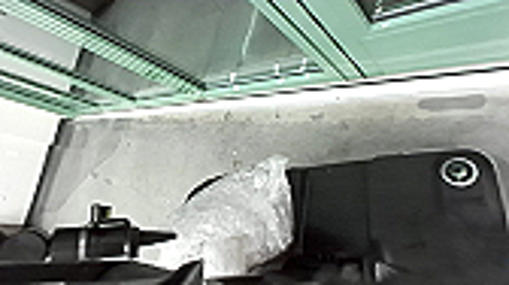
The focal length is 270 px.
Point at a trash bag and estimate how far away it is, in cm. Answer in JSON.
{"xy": [231, 222], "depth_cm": 52.7}
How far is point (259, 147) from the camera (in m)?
1.19
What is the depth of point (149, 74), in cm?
133.3
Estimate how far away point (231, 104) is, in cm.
140.6
